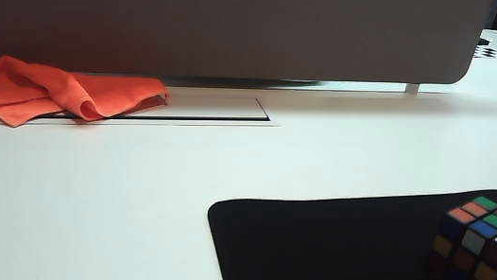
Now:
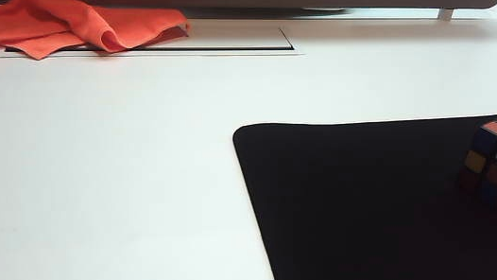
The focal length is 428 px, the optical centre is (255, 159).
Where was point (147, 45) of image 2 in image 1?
[126, 114]
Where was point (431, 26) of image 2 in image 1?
[399, 99]
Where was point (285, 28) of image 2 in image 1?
[262, 99]
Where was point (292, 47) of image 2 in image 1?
[268, 118]
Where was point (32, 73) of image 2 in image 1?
[8, 140]
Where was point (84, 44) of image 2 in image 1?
[62, 112]
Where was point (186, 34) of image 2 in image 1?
[165, 102]
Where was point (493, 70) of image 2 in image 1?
[458, 145]
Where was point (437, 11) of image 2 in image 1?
[405, 86]
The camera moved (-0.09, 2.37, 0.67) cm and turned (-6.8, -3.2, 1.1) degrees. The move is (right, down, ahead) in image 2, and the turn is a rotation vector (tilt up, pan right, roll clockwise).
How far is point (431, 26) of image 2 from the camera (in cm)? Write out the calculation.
Match in image 1: (399, 99)
Lens distortion: small
With the camera's turn undone = (399, 99) rotated by (6.8, 3.2, -1.1) degrees = (428, 41)
Shift in y = 41 - 26 = 15 px
Pixels from centre = 41 - 159 = -118 px
Depth = (focal length * move down - pixels from centre * move ahead) / shift = (428 * 2.37 - (-118) * 0.67) / 15 = (1014.36 - (-79.06)) / 15 = 1093.42 / 15 = 72.9 cm
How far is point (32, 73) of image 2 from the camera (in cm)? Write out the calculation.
Match in image 1: (8, 140)
Lens distortion: small
With the camera's turn undone = (8, 140) rotated by (6.8, 3.2, -1.1) degrees = (36, 94)
Shift in y = 94 - 73 = 21 px
Pixels from centre = 94 - 159 = -65 px
Depth = (focal length * move down - pixels from centre * move ahead) / shift = (428 * 2.37 - (-65) * 0.67) / 21 = (1014.36 - (-43.55)) / 21 = 1057.91 / 21 = 50.4 cm
